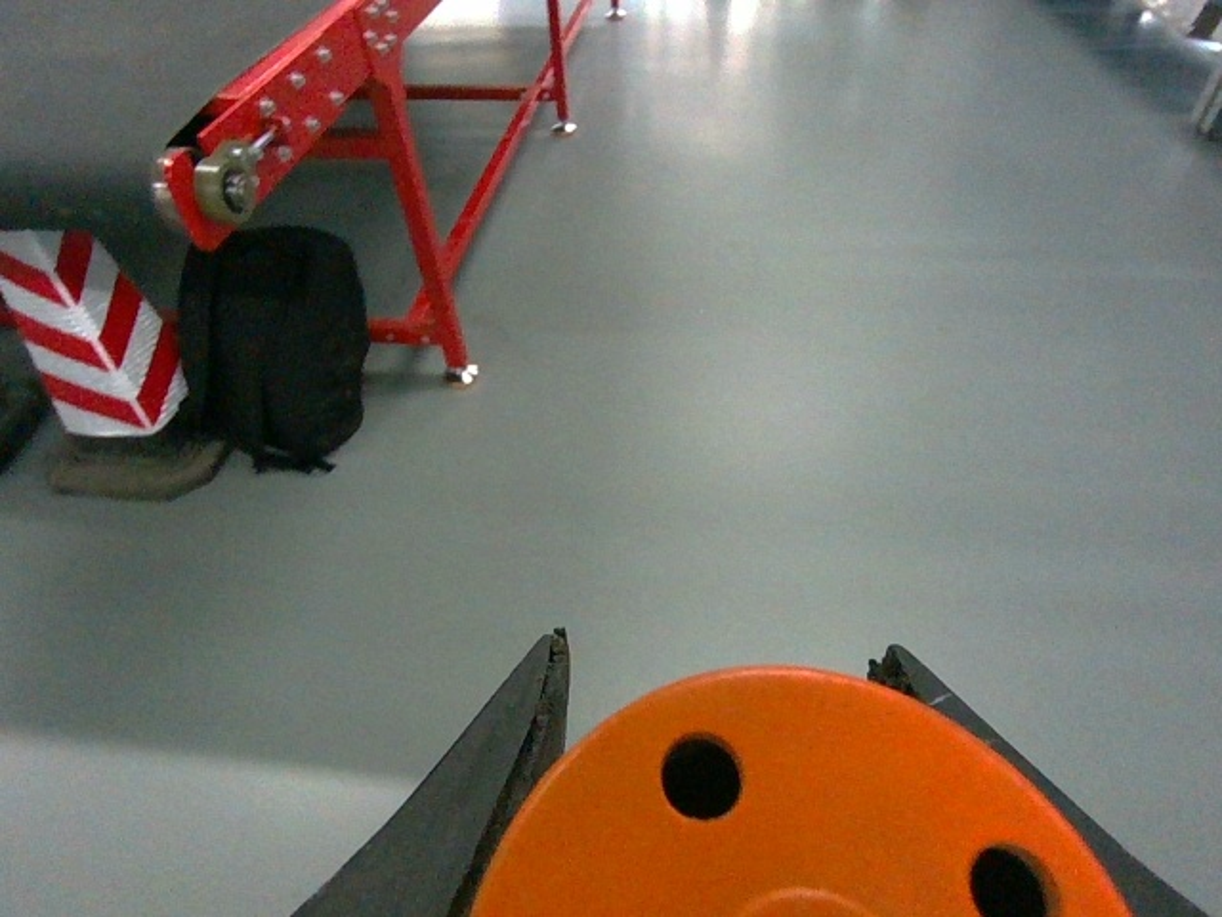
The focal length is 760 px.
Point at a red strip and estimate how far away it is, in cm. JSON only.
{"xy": [125, 300], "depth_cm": 140.6}
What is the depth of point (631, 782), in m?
0.065
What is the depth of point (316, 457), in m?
1.541
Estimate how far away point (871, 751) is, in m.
0.065
